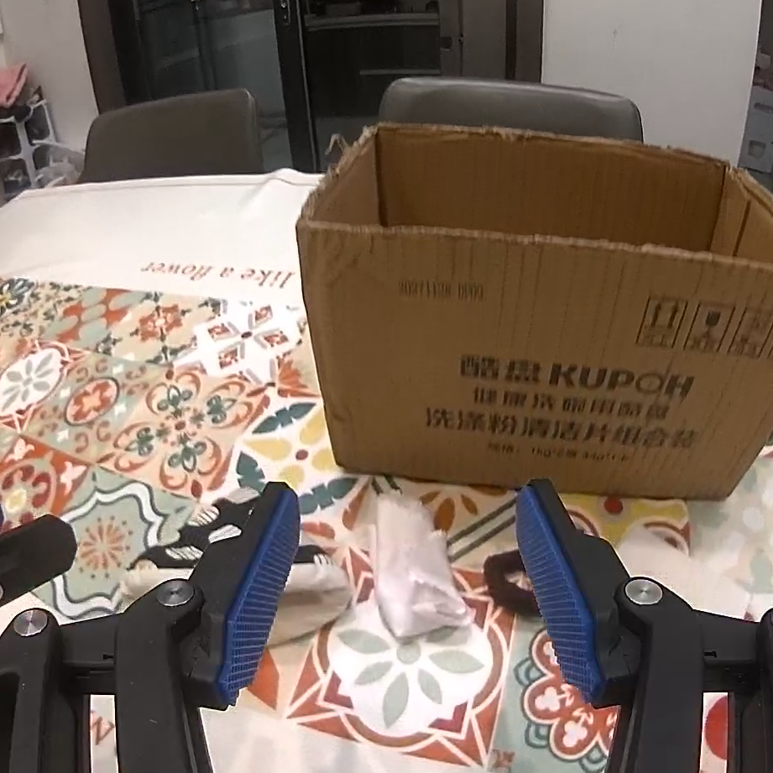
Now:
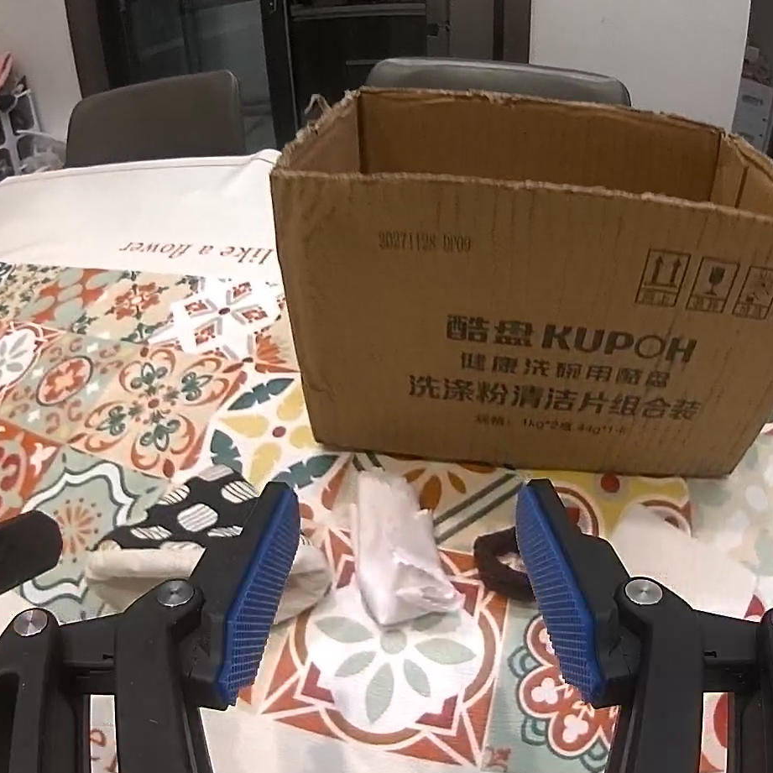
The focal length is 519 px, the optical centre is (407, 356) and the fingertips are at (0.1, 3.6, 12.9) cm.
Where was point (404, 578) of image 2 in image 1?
[419, 594]
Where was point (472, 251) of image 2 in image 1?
[485, 298]
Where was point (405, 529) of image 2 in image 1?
[421, 549]
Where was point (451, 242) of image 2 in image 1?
[465, 291]
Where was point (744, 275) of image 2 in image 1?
[739, 318]
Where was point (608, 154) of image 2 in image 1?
[615, 190]
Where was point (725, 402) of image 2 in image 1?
[722, 432]
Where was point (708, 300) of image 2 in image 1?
[705, 341]
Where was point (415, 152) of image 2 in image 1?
[430, 190]
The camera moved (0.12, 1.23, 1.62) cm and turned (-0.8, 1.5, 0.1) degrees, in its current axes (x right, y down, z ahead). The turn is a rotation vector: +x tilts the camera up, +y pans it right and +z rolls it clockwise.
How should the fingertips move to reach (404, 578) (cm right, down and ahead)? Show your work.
In image 1: (419, 594)
Lens distortion: too large to triangulate
Estimated depth ≈ 19.6 cm
Right of the camera ≈ -0.1 cm
Down from the camera ≈ 8.9 cm
From the fingertips = (right, down, depth) - fingertips = (-0.1, 8.9, 19.6) - (0.1, 3.6, 12.9) = (-0.2, 5.3, 6.7) cm
Between the fingers? no
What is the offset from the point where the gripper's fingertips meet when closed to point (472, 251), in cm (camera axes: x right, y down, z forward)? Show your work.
In image 1: (485, 298)
Lens distortion: small
Without the rotation = (485, 298) rotated by (0.8, -1.5, -0.1) degrees = (471, 291)
Parallax in y = 291 - 251 = 40 px
Pixels from centre = 291 - 356 = -65 px
Depth = (focal length * move down - pixels from centre * move ahead) / parallax = (519 * 1.23 - (-65) * 1.62) / 40 = (638.37 - (-105.3)) / 40 = 743.67 / 40 = 18.6 cm
Right of the camera ≈ 2.4 cm
Down from the camera ≈ -3.9 cm
From the fingertips = (right, down, depth) - fingertips = (2.4, -3.9, 18.6) - (0.1, 3.6, 12.9) = (2.3, -7.5, 5.7) cm
Between the fingers? no
